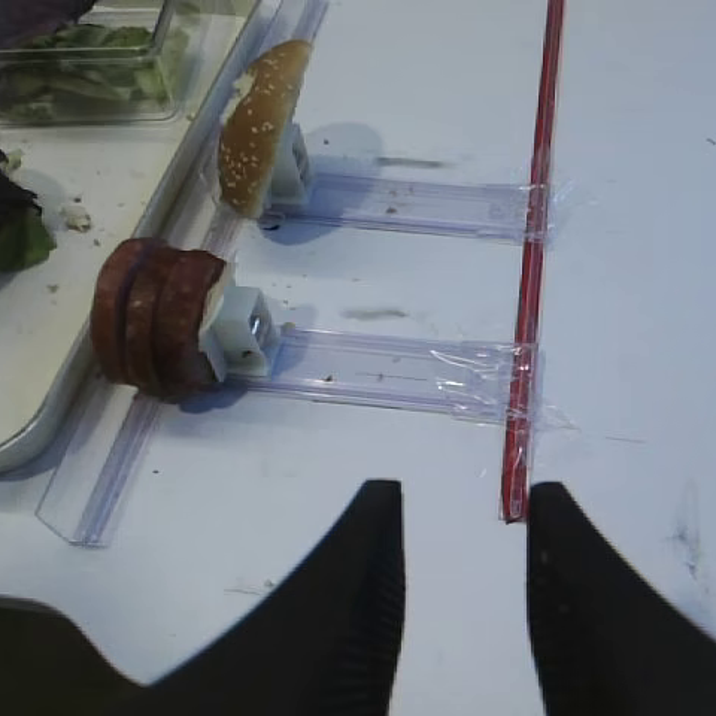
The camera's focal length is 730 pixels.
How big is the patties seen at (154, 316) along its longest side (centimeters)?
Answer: 6.5cm
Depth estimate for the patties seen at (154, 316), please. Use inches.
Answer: 11.4in
